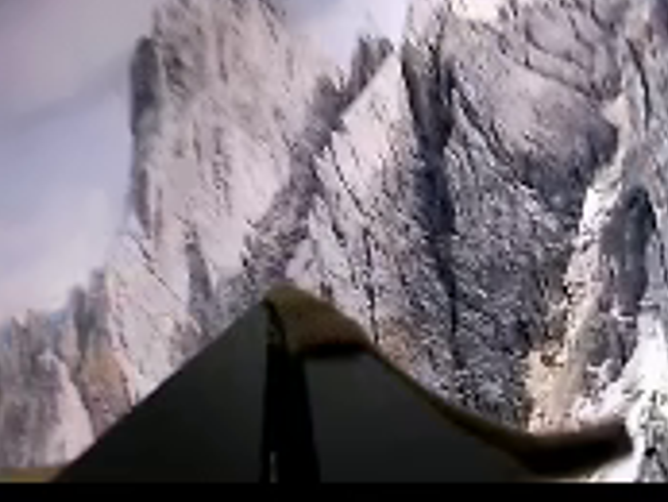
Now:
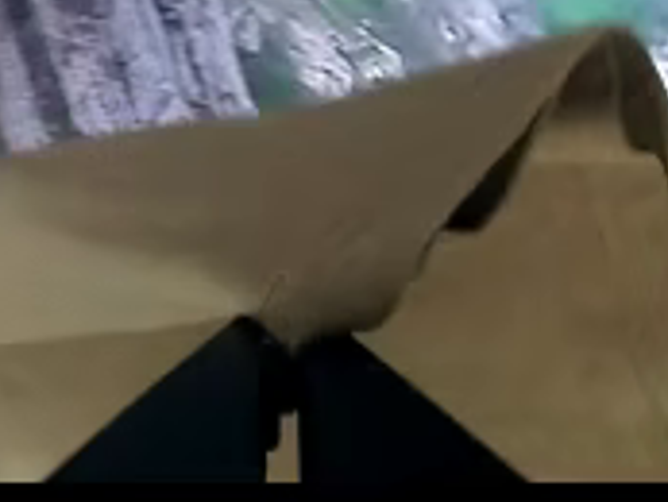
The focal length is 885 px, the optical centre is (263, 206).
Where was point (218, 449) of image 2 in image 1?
on the gripper
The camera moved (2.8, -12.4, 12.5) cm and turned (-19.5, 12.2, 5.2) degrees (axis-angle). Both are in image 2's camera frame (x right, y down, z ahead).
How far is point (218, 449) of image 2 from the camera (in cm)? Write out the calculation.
In image 1: it moves with the camera, so can't triangulate
Depth ≈ 12.8 cm
